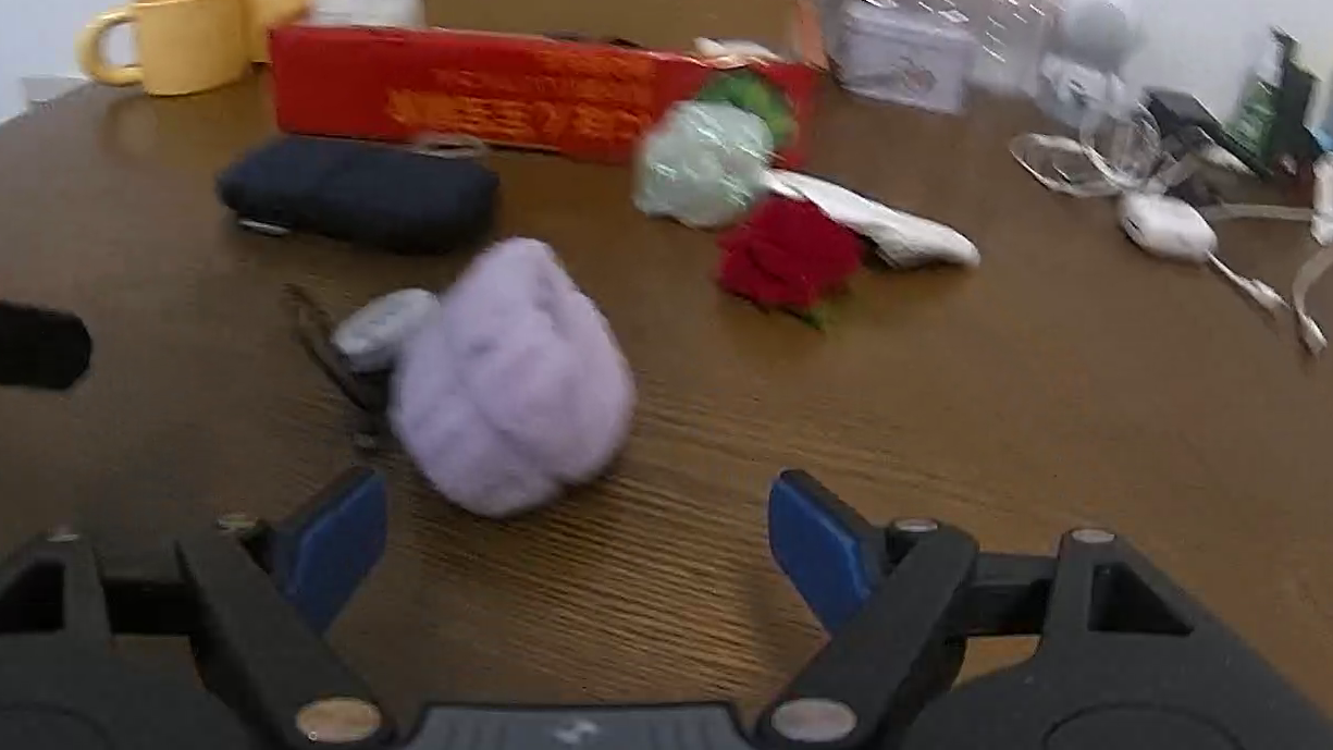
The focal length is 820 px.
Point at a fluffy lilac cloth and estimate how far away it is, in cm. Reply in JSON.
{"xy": [514, 383], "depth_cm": 20.8}
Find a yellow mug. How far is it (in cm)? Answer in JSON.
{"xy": [194, 39], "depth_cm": 53.7}
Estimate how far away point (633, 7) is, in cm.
60.0
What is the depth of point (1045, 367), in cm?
29.4
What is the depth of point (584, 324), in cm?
23.0
